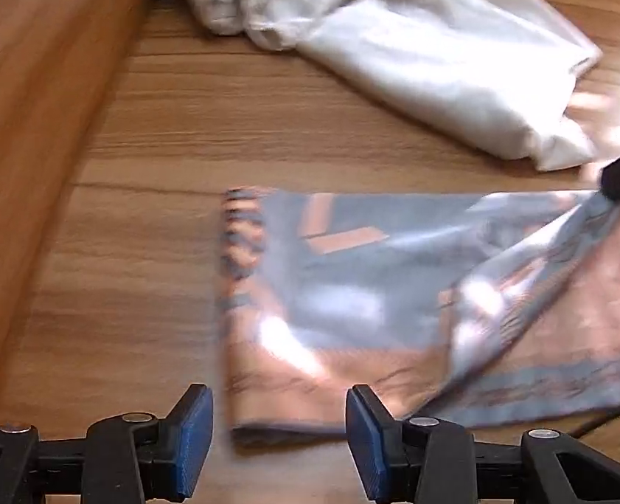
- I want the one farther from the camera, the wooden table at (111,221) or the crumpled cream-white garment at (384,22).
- The crumpled cream-white garment.
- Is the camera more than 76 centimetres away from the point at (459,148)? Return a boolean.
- False
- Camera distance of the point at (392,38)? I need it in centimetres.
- 37.0 centimetres.
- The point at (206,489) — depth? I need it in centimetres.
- 20.2 centimetres.
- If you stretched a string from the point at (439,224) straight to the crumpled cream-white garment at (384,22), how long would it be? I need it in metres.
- 0.179 metres.
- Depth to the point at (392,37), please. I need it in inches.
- 14.6 inches.
